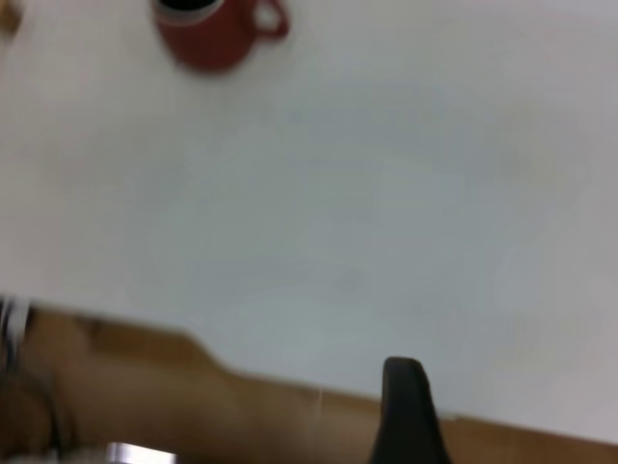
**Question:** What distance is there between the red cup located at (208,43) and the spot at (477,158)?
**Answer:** 26.2 cm

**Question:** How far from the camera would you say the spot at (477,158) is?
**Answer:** 53.8 cm

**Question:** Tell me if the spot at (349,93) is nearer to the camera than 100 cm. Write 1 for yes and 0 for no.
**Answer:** 1

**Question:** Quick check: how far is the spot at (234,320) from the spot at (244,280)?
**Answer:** 3.6 cm

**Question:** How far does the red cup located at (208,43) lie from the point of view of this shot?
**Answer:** 51.8 cm

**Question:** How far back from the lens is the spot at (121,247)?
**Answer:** 54.0 cm

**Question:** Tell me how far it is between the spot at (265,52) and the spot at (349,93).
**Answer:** 9.3 cm

